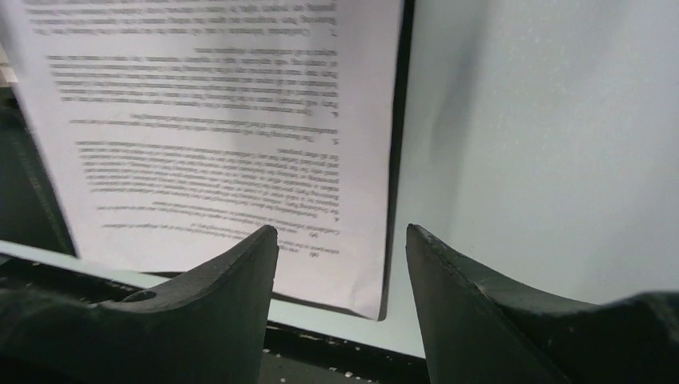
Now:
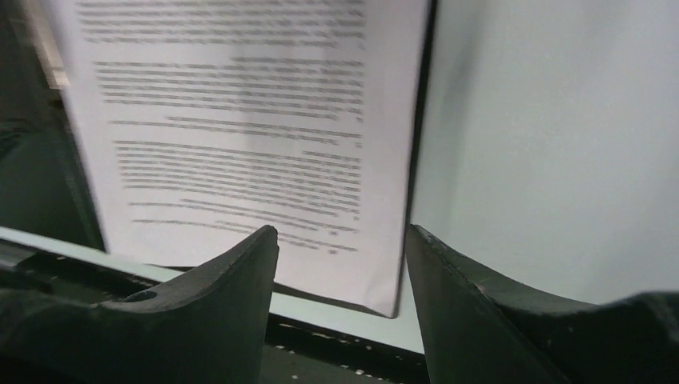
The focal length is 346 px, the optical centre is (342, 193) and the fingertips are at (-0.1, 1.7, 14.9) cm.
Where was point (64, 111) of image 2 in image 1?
[20, 111]
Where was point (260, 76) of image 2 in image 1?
[227, 69]
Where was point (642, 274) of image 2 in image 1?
[641, 274]
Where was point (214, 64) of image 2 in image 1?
[178, 56]
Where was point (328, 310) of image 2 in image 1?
[313, 313]
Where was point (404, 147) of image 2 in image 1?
[384, 143]
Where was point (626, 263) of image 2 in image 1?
[622, 261]
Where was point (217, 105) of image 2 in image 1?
[184, 101]
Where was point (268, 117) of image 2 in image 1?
[239, 113]
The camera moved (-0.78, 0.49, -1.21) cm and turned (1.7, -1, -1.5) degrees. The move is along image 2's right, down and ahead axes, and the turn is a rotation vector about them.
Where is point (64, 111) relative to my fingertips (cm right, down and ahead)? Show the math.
Match in image 1: (20, 111)
Lens distortion: small
Without the rotation = (20, 111) rotated by (-1.7, 1, 1.5) degrees = (35, 115)
Disparity in x = 35 - 64 = -29 px
Pixels from centre = 35 - 342 = -307 px
Depth = (focal length * move right - pixels from centre * move ahead) / disparity = (346 * (-0.78) - (-307) * (-1.21)) / (-29) = (-269.88 - 371.47) / (-29) = -641.35 / (-29) = 22.1 cm
Right of the camera ~ -18.0 cm
Down from the camera ~ -5.3 cm
Offset = (right, down, depth) - fingertips = (-18.0, -5.3, 22.1) - (-0.1, 1.7, 14.9) = (-17.9, -7.0, 7.2) cm
Is that point where the fingertips would close? no
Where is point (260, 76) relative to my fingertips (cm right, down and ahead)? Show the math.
Match in image 1: (227, 69)
Lens distortion: small
Without the rotation = (227, 69) rotated by (-1.7, 1, 1.5) degrees = (238, 78)
Disparity in x = 238 - 260 = -22 px
Pixels from centre = 238 - 342 = -104 px
Depth = (focal length * move right - pixels from centre * move ahead) / disparity = (346 * (-0.78) - (-104) * (-1.21)) / (-22) = (-269.88 - 125.84) / (-22) = -395.72 / (-22) = 18.0 cm
Right of the camera = (x - centre x) * depth / focal length = (260 - 342) * 18.0 / 346 = -4.3 cm
Down from the camera = (y - centre y) * depth / focal length = (76 - 193) * 18.0 / 346 = -6.1 cm
Offset = (right, down, depth) - fingertips = (-4.3, -6.1, 18.0) - (-0.1, 1.7, 14.9) = (-4.2, -7.8, 3.1) cm
Is that point where the fingertips would close? no
